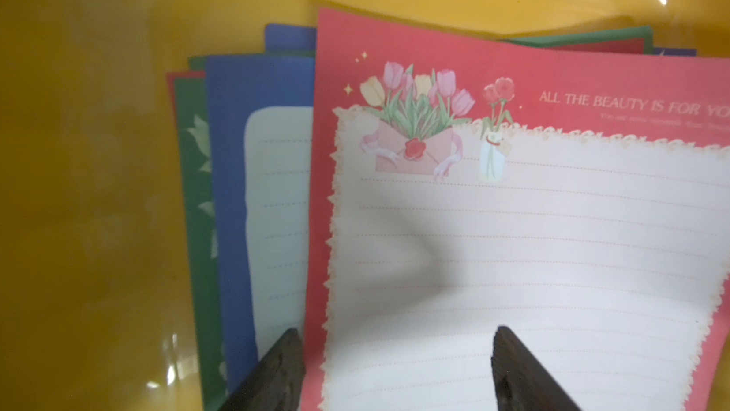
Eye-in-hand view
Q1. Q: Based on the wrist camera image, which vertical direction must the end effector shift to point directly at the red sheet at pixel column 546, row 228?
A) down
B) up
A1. B) up

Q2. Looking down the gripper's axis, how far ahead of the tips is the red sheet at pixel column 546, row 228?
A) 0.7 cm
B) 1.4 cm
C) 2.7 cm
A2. C) 2.7 cm

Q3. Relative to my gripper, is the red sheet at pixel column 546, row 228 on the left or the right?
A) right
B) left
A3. A) right

